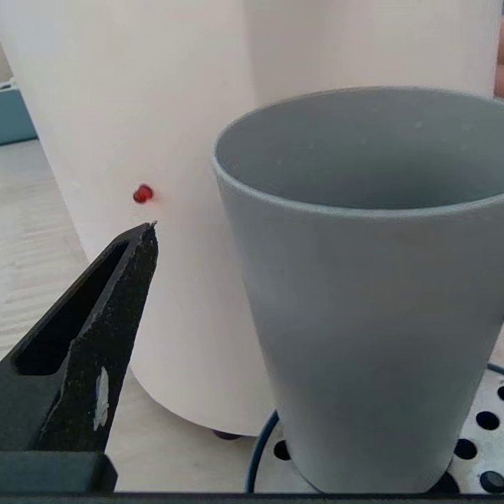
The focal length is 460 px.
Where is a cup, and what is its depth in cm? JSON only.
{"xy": [388, 279], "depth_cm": 7.6}
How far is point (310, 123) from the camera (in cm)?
12.2
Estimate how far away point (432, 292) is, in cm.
7.8
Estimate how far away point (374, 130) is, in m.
0.12
